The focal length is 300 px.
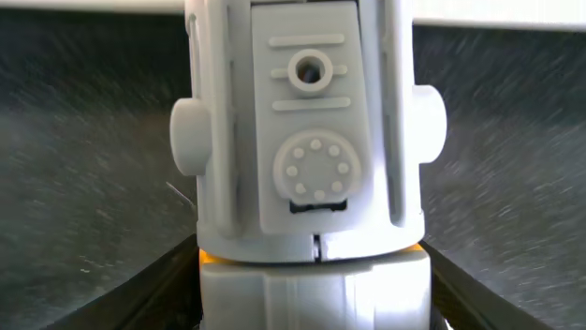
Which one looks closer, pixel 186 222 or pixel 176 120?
pixel 176 120

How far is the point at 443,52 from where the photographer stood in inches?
8.39

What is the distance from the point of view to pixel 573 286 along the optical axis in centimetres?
19.0

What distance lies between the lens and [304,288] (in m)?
0.061

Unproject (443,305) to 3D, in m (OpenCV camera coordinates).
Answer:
(0.033, 0.030, 0.066)

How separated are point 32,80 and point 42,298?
0.458ft

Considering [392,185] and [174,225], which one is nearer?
[392,185]

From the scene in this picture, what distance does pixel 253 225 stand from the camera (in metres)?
0.064

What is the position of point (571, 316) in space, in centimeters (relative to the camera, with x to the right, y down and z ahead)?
(16.9, 9.2, 18.7)

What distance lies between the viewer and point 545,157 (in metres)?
0.204

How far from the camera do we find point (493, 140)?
0.204 meters

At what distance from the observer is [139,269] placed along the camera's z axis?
0.180m

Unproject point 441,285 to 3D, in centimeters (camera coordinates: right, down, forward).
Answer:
(3.2, 2.6, 6.6)

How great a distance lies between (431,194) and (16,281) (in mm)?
259

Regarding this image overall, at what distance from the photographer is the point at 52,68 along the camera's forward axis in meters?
0.199

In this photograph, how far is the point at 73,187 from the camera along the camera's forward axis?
0.612 ft

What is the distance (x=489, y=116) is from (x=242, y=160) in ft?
0.672

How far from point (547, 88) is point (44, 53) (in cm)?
34.6

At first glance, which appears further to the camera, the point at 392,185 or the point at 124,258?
the point at 124,258

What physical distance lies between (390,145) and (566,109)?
224 millimetres

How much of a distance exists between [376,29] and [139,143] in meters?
0.174
